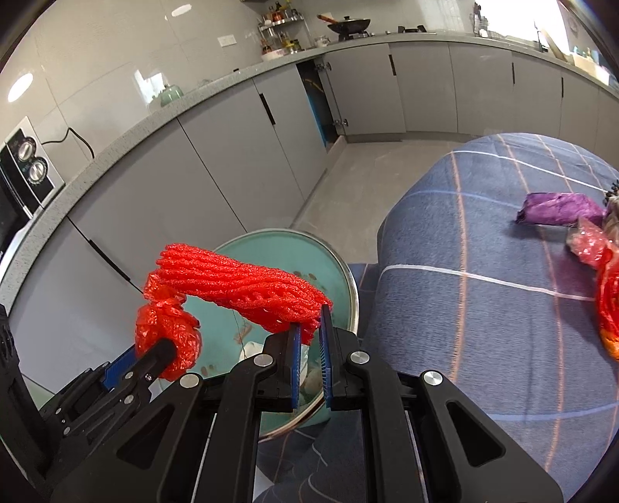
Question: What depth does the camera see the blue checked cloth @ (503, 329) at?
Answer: 10.6 centimetres.

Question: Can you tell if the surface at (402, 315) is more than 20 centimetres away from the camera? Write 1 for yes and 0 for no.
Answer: 0

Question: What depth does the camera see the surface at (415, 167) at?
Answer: 126.7 centimetres.

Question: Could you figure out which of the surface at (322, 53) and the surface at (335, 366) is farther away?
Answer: The surface at (322, 53).

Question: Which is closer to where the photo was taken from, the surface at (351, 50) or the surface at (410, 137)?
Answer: The surface at (351, 50).

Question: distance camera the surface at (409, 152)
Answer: 138.6 centimetres.

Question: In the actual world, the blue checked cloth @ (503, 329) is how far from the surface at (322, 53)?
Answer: 170.8 centimetres.

